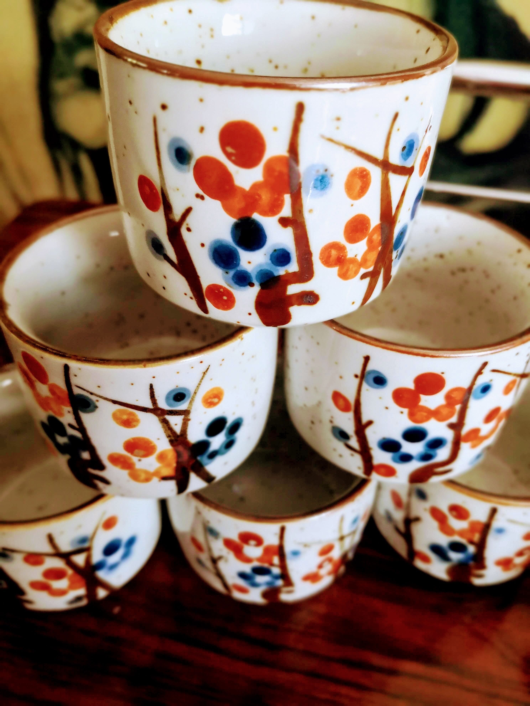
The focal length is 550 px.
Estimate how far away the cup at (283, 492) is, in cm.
22.0
